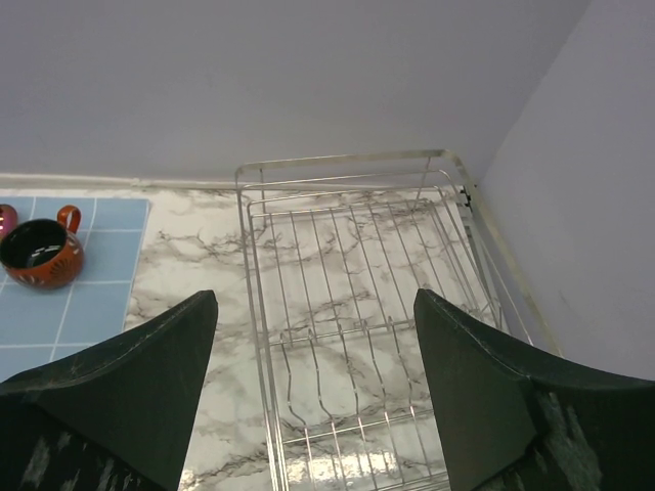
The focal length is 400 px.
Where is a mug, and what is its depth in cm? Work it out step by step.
Position in the image: (42, 255)
Opposite edges: (33, 220), (61, 287)
Apparent size = sqrt((61 - 33)**2 + (287 - 220)**2) = 73 px
True size ~ 8.9 cm
Depth = focal length * true size / apparent size = 400 * 8.9 / 73 = 48.8 cm
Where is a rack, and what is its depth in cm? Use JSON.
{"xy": [340, 248], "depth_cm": 58.8}
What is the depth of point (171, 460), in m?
0.11
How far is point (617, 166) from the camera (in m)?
0.41
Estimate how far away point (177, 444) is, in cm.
11.2
